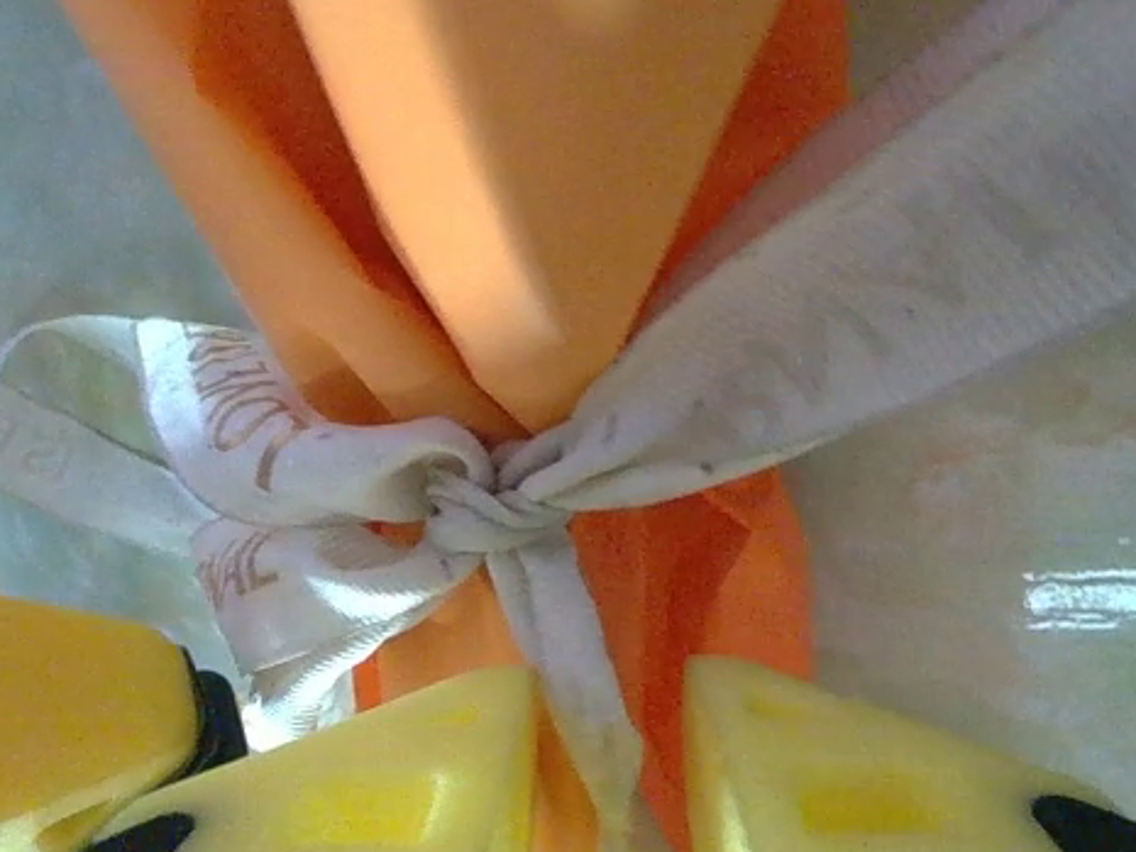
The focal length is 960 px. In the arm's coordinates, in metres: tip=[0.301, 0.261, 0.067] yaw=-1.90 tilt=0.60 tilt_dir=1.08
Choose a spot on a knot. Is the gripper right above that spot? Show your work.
Knot: at (475, 509)
Going straight down, the gripper lands at: (611, 705)
Gap right in the picture ≈ -0.013 m
Gap up in the picture ≈ 0.019 m
Picture right, in the arm's axes = (cos(yaw), sin(yaw)) = (cos(-1.90), sin(-1.90)) = (-0.323, -0.946)
Picture up, in the arm's axes = (-sin(yaw), cos(yaw)) = (0.946, -0.323)
Move = gap right × picture right + gap up × picture up = -0.013 × (-0.323, -0.946) + 0.019 × (0.946, -0.323) = (0.022, 0.006) m
New position = tip + move = (0.301, 0.261) + (0.022, 0.006) = (0.323, 0.267) m
Length of the move = √(0.022² + 0.006²) = 0.023 m
Lined up (within 0.02 m)? 0.023 ≥ 0.02, so no
